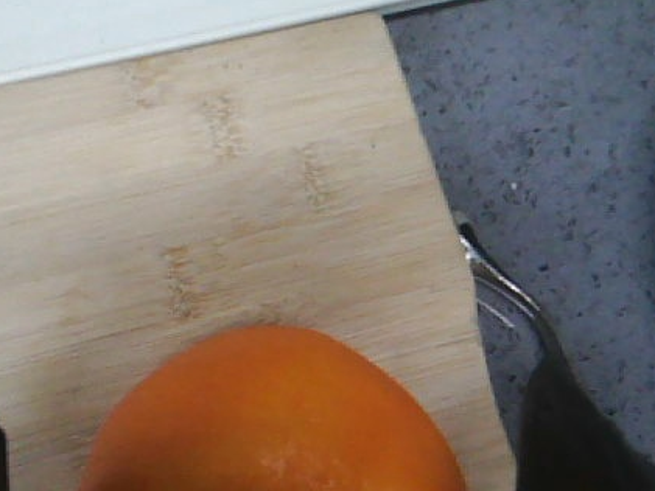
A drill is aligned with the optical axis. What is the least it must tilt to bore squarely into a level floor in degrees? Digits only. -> 20
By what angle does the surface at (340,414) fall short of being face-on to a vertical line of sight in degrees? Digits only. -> 23
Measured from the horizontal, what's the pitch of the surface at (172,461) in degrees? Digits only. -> 27
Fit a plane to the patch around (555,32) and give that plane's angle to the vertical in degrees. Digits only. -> 90
